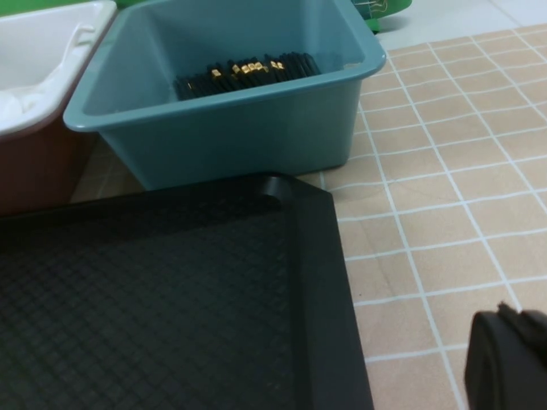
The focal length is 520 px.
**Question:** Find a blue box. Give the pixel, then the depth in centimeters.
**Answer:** column 228, row 131, 39 centimetres

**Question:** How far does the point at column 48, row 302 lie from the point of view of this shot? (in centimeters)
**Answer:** 36 centimetres

